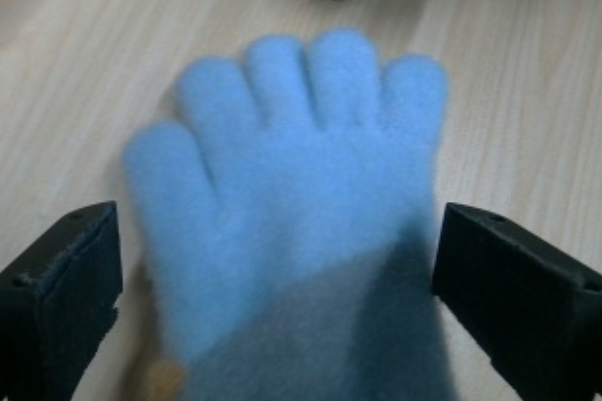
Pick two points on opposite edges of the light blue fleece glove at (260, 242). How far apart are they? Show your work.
True span ≈ 6.9 cm
Endpoints: (147, 251), (433, 230)
Span in pixels = sqrt((433 - 147)^2 + (251 - 230)^2) = 287 px
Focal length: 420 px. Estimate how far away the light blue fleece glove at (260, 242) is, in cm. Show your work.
Depth = focal length * true span / span in pixels = 420 * 6.9 / 287 = 10.1 cm
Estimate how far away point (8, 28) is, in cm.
13.4
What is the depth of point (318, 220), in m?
0.10
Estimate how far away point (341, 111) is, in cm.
11.9
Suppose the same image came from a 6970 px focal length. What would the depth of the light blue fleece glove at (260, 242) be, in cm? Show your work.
Depth = focal length * true span / span in pixels = 6970 * 6.9 / 287 = 167.6 cm
